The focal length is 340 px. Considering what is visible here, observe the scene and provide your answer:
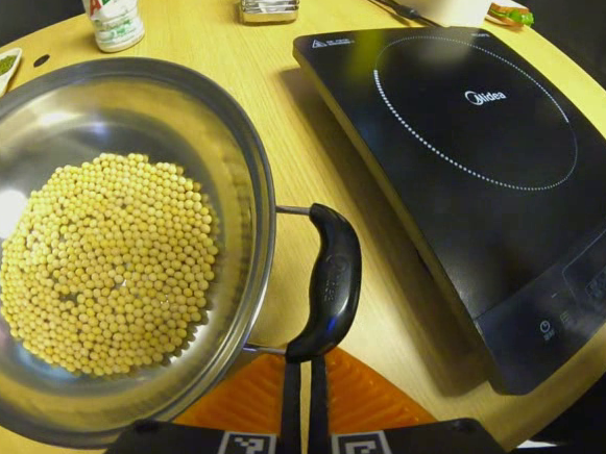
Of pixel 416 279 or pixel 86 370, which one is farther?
pixel 416 279

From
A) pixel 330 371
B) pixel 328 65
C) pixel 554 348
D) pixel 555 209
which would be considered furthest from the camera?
pixel 328 65

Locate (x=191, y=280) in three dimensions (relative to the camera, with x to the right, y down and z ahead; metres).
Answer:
(-0.069, 0.039, 0.197)

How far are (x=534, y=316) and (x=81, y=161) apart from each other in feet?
1.137

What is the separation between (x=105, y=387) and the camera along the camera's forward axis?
0.506 ft

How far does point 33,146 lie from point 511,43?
0.656 metres

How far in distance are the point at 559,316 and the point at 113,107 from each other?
36.2cm

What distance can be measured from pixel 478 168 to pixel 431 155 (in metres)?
0.036

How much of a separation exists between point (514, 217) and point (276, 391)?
0.185 meters

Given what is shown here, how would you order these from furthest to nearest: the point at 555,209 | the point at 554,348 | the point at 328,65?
the point at 328,65, the point at 555,209, the point at 554,348

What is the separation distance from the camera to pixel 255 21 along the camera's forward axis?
0.335 m

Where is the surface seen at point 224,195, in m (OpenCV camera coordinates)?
(-0.050, -0.022, 0.208)

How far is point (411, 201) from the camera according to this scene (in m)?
0.190

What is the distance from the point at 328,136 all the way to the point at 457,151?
0.361ft

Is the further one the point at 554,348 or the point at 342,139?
the point at 342,139

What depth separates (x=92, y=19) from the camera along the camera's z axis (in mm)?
261

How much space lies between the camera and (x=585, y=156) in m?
0.216

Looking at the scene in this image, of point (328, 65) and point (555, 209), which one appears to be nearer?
point (555, 209)

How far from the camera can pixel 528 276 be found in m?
0.172

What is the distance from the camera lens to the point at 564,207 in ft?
0.635

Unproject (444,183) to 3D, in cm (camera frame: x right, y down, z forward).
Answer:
(9.0, -2.9, 19.6)

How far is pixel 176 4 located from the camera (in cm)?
38.0

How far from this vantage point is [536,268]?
0.174 metres
